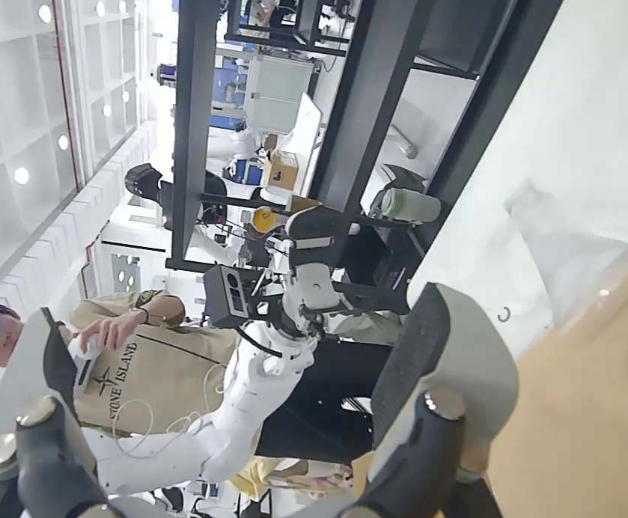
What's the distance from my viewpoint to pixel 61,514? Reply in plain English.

It's 53mm away.

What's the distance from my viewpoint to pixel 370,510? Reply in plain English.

It's 62mm away.

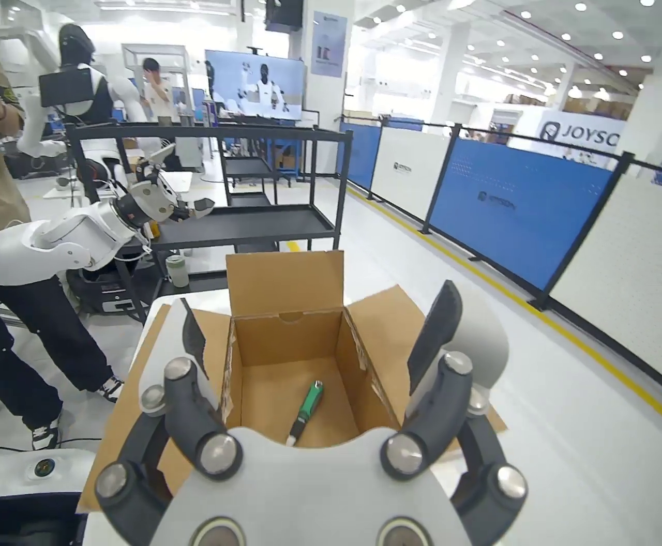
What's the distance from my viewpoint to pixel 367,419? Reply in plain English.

It's 405mm away.

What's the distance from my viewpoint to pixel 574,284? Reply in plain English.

It's 1739mm away.

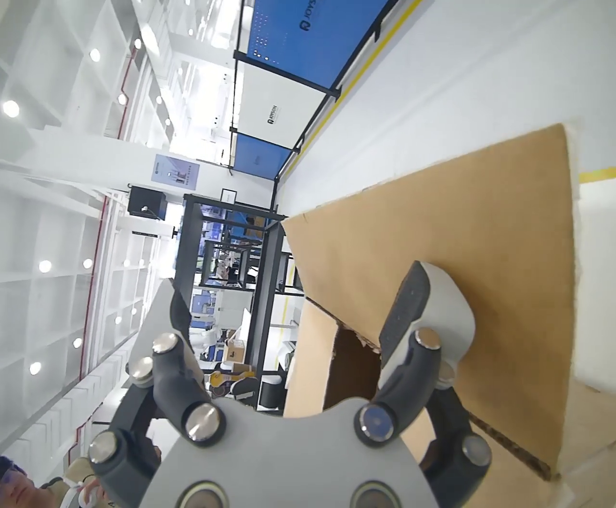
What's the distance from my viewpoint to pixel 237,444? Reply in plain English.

It's 58mm away.

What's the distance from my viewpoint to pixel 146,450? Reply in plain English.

It's 62mm away.

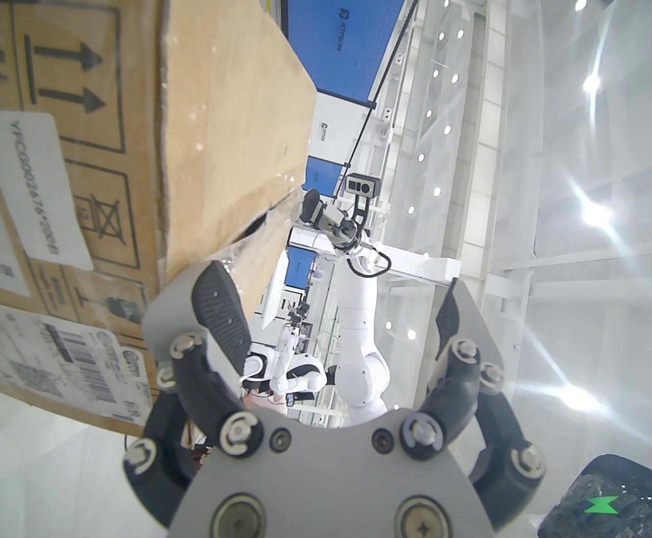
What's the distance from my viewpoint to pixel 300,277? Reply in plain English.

It's 8065mm away.

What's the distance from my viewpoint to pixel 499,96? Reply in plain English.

It's 6598mm away.

